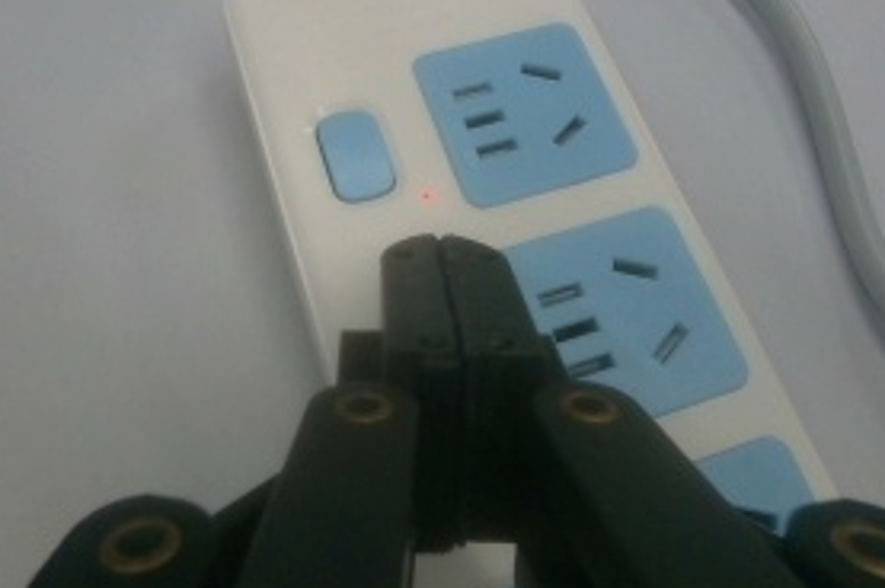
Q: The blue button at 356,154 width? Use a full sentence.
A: In reality, the blue button at 356,154 is 1 cm wide.
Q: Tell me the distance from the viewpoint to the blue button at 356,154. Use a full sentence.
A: The blue button at 356,154 lies at roughly 13 cm from the camera.
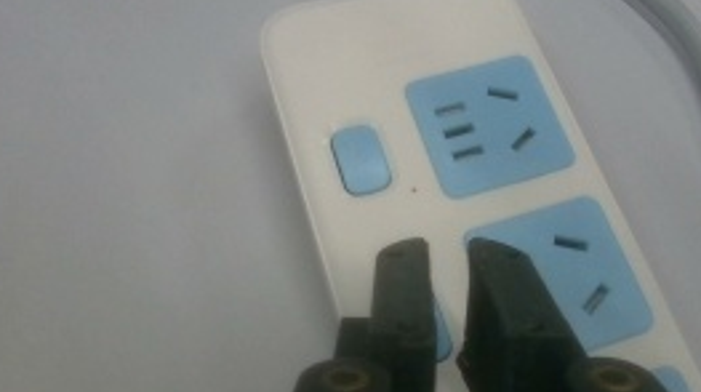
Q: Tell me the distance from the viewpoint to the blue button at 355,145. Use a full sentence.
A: The blue button at 355,145 lies at roughly 14 cm from the camera.
